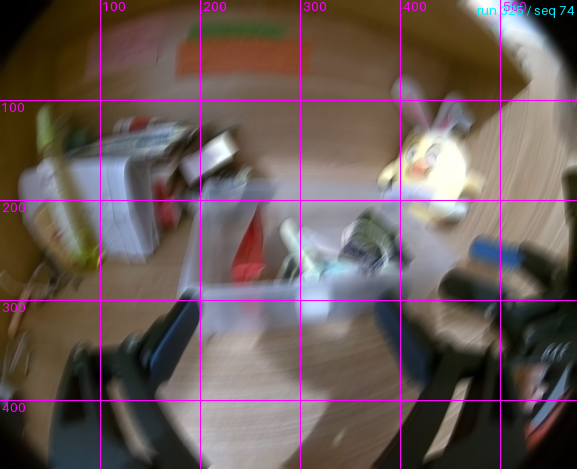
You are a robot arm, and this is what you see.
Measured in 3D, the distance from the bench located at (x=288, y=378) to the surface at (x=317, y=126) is 36.5 cm.
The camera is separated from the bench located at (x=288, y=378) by 15.7 cm.
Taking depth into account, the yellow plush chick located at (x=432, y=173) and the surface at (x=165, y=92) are 44.9 cm apart.
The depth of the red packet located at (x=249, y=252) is 18.8 cm.
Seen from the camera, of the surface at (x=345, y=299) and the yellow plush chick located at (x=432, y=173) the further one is the yellow plush chick located at (x=432, y=173).
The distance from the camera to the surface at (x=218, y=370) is 15.5 cm.
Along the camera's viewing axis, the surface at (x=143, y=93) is 24.0 cm out.
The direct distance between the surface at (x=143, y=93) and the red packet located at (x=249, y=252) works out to 31.0 cm.
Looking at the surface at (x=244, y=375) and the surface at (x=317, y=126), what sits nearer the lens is the surface at (x=244, y=375).
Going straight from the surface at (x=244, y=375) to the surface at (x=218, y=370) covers 2.3 cm.
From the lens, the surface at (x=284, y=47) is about 25.4 cm away.
